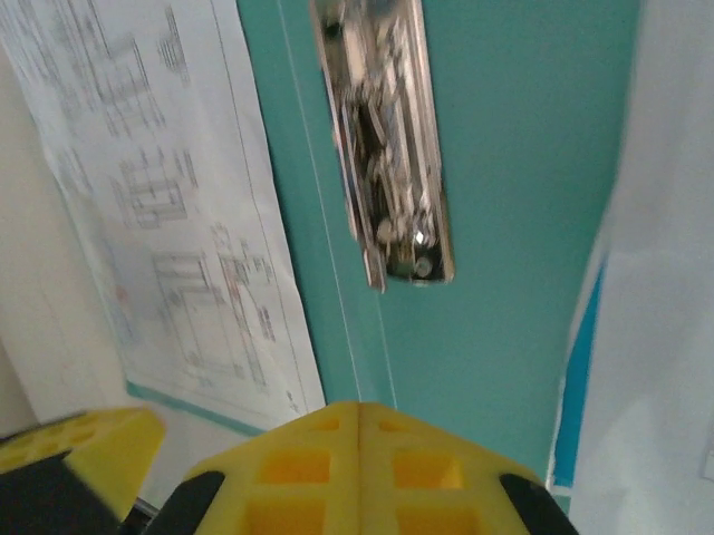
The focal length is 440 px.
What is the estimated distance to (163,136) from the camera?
217 mm

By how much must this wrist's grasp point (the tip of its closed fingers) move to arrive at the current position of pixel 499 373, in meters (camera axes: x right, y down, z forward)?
(0.050, 0.004, 0.060)

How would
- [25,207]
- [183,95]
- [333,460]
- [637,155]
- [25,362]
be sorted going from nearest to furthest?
1. [333,460]
2. [637,155]
3. [183,95]
4. [25,207]
5. [25,362]

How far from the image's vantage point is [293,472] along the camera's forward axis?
73 millimetres

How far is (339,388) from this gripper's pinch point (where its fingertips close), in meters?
0.114

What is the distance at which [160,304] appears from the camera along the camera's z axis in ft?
0.906

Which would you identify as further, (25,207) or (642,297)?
(25,207)

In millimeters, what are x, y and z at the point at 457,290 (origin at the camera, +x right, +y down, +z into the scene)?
(36, 8, 153)

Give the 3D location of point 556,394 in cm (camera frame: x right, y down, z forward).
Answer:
(6.7, 4.2, 14.4)

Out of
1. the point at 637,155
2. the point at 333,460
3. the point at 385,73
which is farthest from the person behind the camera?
the point at 385,73

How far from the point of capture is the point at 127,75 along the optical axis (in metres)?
0.217

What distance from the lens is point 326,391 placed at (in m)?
0.212

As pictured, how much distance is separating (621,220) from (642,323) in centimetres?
3.1

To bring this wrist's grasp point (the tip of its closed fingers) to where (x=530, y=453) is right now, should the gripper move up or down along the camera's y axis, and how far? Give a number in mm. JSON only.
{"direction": "down", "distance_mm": 34}

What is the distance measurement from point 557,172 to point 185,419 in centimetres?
29.2

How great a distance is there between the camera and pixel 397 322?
0.173 m

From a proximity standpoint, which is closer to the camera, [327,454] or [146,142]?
[327,454]

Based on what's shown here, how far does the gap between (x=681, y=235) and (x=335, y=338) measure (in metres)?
0.131

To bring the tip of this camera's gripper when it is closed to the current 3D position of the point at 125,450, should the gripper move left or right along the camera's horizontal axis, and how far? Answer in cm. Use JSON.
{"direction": "left", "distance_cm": 9.6}

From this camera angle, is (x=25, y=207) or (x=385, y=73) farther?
(x=25, y=207)

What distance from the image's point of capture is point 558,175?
0.122 metres

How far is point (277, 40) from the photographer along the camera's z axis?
0.161 meters

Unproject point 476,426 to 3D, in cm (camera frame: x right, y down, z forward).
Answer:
(4.7, 6.1, 16.7)

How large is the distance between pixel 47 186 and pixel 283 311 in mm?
229

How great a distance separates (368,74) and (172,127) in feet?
0.380

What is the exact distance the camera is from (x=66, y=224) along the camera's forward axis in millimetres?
316

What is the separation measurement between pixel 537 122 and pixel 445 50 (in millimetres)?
34
